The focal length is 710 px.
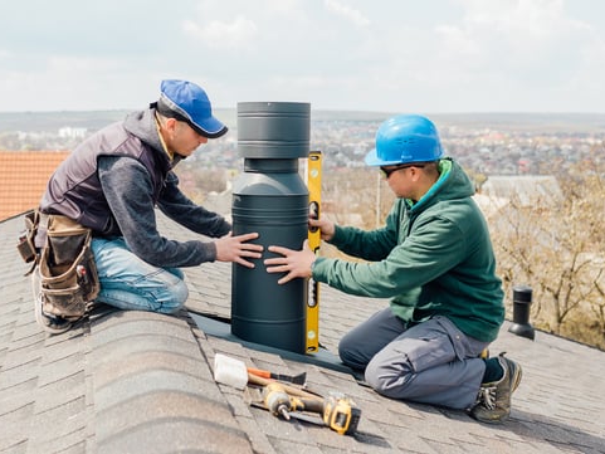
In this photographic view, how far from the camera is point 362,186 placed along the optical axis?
33.8 meters

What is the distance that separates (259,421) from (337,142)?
25.7m

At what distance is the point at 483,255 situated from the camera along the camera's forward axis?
12.7 ft

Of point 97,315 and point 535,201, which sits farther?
point 535,201

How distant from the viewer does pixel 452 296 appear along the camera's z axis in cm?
399

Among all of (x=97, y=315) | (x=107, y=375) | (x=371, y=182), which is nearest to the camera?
(x=107, y=375)

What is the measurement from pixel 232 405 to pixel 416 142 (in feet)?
6.05

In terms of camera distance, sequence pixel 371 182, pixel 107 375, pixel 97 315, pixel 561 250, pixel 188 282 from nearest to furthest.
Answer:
1. pixel 107 375
2. pixel 97 315
3. pixel 188 282
4. pixel 561 250
5. pixel 371 182

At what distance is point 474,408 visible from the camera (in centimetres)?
399

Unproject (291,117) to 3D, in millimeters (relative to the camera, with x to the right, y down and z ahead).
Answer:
(-59, -566, 3652)

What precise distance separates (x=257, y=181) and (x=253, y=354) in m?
0.89

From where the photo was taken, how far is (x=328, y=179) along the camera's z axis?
31797 millimetres

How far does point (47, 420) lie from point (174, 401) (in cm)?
58

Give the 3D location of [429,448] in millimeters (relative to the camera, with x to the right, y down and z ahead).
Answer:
(539, 940, 3012)

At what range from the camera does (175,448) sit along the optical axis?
1992 mm

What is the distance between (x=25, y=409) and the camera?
2787 mm

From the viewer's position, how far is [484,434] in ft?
11.9

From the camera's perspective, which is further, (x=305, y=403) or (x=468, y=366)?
(x=468, y=366)

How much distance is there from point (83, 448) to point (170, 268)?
1.68 meters

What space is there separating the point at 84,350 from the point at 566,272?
2178 cm

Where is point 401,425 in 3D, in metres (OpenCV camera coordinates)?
(0.46, 0.91, 3.25)

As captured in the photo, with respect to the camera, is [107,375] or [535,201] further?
[535,201]

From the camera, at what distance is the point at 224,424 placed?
2.25 m
